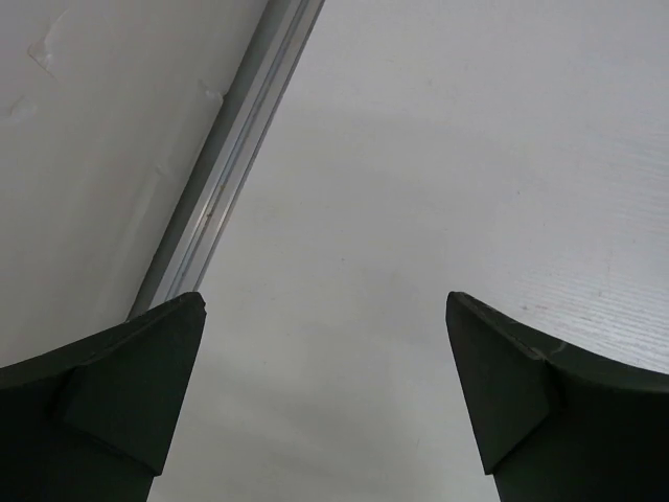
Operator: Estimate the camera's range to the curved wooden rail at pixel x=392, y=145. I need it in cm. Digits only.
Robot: not in frame
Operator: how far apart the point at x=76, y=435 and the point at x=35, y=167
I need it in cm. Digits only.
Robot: 21.7
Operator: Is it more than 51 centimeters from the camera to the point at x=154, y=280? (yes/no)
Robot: no
